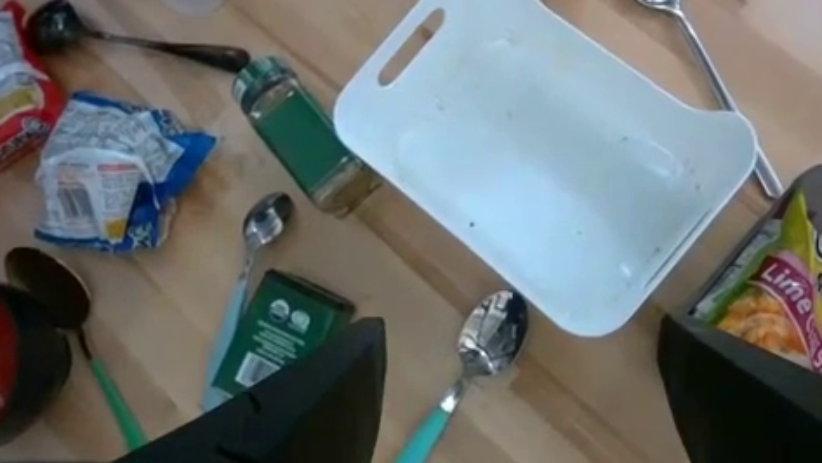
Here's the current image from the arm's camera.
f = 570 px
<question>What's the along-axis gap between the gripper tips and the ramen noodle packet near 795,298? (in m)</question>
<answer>0.138 m.</answer>
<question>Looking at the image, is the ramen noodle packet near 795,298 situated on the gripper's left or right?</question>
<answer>Right.</answer>
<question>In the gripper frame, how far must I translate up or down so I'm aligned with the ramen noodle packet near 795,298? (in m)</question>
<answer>Down: 0.055 m.</answer>
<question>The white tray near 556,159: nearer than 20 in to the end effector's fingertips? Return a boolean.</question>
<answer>True</answer>
